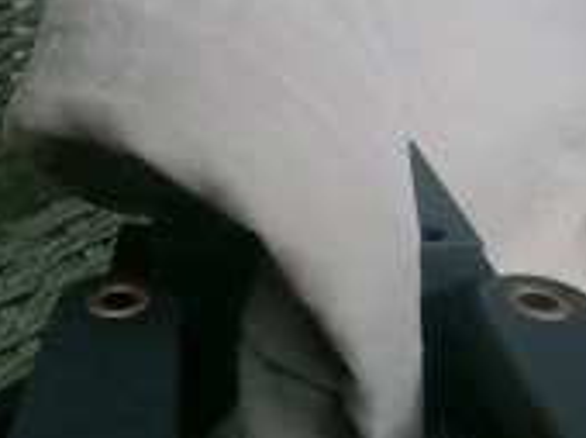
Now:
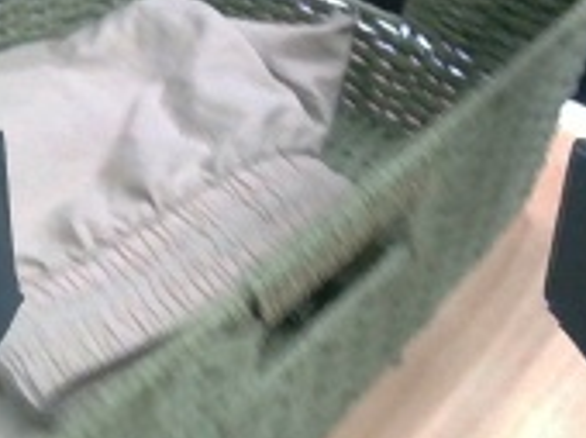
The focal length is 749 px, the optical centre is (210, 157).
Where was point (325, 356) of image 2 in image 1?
out of view
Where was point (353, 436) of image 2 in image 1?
out of view
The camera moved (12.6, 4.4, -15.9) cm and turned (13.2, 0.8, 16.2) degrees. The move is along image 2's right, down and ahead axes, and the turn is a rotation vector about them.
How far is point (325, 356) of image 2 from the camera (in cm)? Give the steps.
Match in image 1: out of view, so can't triangulate
Depth by eye ≈ 23.9 cm
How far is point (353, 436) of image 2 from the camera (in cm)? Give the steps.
Match in image 1: out of view, so can't triangulate
Depth by eye ≈ 27.9 cm
